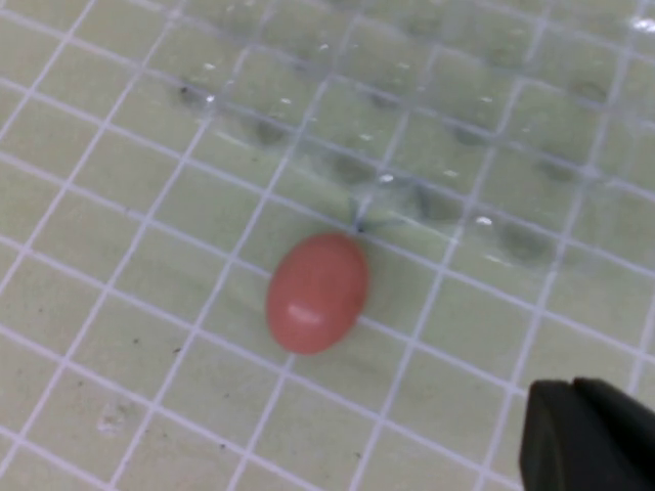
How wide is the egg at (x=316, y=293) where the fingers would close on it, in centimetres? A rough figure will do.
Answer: 4 cm
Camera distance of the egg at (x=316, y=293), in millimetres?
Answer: 261 mm
